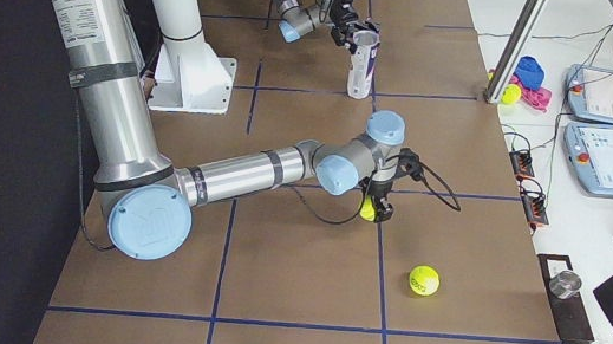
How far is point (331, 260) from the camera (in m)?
1.114
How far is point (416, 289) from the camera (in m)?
1.039
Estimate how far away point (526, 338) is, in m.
0.999
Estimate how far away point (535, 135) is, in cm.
150.4
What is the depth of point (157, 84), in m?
1.468
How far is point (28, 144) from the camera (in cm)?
104.4
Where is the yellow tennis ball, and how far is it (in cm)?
(424, 279), 101.8 cm
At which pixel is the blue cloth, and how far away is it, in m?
(528, 70), 1.681 m
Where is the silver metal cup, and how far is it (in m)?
(565, 284), 1.088 m
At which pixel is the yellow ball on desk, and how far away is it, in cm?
(512, 95), 155.0 cm
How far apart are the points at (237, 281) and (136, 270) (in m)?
0.259
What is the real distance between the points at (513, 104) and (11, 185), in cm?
157.8
